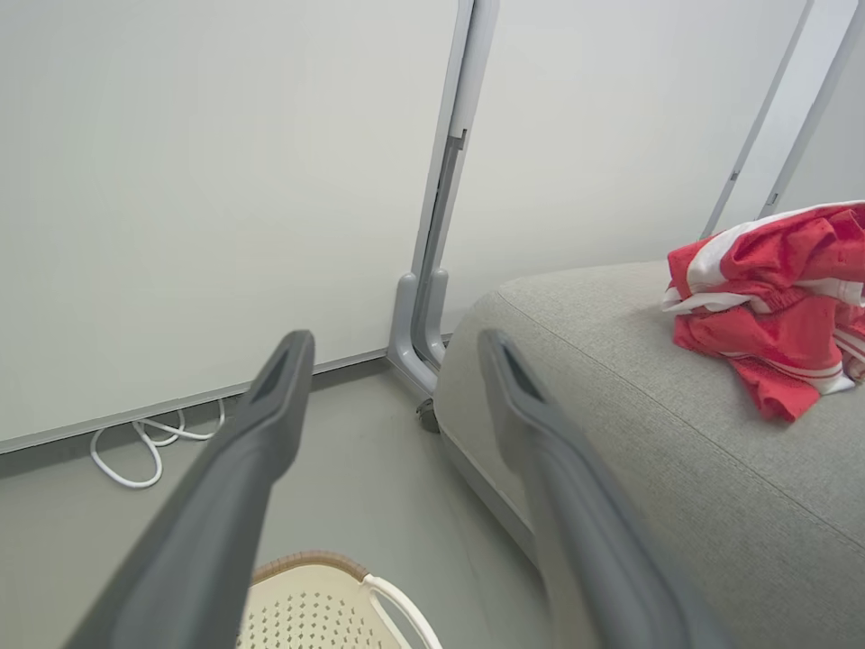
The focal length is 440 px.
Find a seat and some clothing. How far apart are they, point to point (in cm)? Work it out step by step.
Seat: at (688, 470), depth ≈ 36.6 cm
Clothing: at (787, 307), depth ≈ 39.1 cm
Offset across the image ≈ 17.5 cm
Depth offset = 39.1 − 36.6 = 2.5 cm
Straight-line distance = √(offset across the image² + depth offset²) = √(17.5² + 2.5²) = 17.7 cm
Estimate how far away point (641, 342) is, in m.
0.463
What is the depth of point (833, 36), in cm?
105.4
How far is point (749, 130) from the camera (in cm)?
122.6
